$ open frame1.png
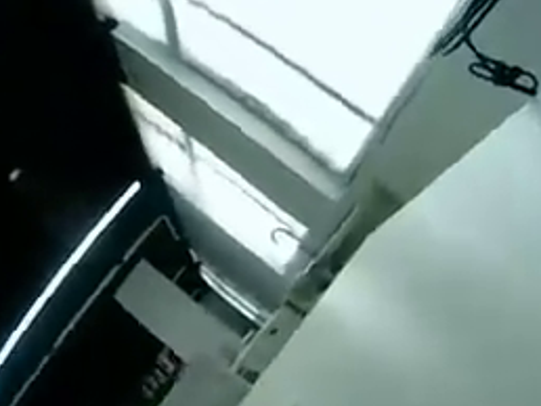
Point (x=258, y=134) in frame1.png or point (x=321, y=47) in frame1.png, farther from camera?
Point (x=258, y=134) in frame1.png

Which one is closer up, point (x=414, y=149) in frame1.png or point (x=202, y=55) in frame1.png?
Point (x=414, y=149) in frame1.png

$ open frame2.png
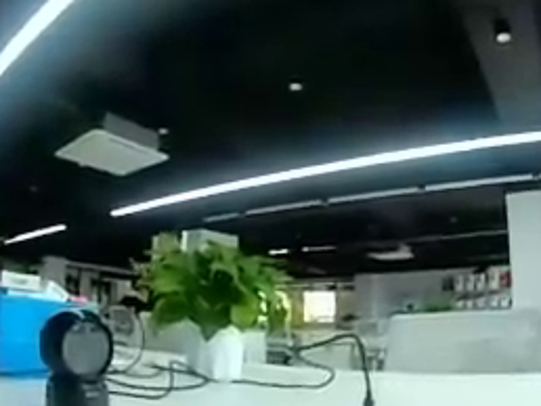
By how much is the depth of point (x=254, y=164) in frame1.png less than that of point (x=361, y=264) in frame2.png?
2.75 m

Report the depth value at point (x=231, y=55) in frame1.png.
2.01 m

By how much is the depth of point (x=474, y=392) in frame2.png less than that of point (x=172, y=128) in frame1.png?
2.51 m

